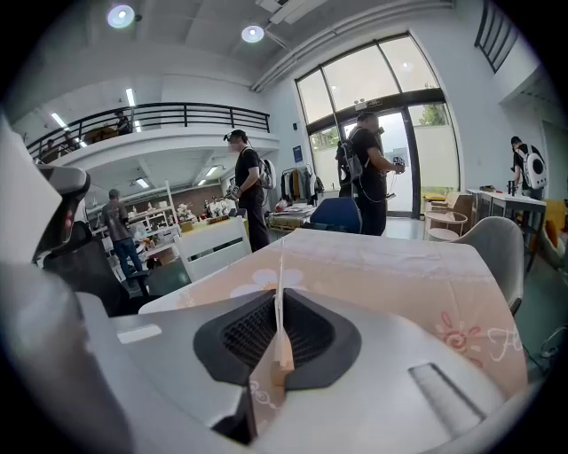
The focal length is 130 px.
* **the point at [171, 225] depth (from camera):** 244 cm
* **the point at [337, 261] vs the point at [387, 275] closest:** The point at [387, 275]
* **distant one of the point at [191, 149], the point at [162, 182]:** The point at [162, 182]
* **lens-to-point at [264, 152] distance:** 438 cm
